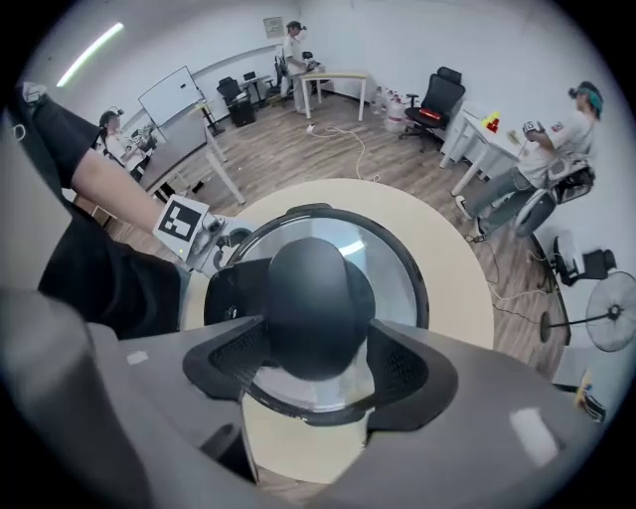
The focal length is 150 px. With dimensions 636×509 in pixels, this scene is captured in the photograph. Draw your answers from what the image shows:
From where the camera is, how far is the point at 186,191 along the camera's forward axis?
1.78 metres

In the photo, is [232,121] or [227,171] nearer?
[227,171]

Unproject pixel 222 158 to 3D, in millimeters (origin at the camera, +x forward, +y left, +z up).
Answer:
(1863, 1437, 1376)

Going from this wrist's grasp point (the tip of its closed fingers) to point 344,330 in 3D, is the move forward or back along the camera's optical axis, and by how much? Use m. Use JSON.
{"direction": "back", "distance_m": 0.021}

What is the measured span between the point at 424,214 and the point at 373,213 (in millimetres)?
192

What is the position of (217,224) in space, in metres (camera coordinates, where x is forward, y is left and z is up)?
(0.221, 0.165, 0.041)

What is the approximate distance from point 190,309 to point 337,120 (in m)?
3.10

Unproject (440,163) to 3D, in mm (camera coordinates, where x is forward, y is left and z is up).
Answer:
(1503, -1664, 1142)

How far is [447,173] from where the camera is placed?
1483mm

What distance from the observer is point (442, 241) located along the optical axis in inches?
15.81

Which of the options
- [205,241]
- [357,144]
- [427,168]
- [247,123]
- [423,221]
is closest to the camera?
[205,241]

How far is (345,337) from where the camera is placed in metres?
0.09

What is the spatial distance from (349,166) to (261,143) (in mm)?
1495

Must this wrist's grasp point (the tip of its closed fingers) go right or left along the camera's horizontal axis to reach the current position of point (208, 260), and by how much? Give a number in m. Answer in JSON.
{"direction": "left", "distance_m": 0.172}

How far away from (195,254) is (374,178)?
1.75m

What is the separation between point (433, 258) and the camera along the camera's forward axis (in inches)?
15.10

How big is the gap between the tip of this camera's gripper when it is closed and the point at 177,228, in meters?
0.22

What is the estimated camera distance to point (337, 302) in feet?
0.29

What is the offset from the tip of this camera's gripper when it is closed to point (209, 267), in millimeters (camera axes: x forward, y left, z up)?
(109, 170, 21)

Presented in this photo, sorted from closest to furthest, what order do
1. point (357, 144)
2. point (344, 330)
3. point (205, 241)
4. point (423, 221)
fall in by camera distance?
point (344, 330), point (205, 241), point (423, 221), point (357, 144)

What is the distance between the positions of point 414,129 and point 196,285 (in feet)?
10.70

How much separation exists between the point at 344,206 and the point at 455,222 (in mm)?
1549

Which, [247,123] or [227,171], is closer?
[227,171]

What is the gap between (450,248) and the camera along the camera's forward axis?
389 millimetres

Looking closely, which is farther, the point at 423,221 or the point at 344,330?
the point at 423,221

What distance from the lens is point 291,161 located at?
5.734 ft

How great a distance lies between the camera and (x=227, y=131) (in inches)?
97.72
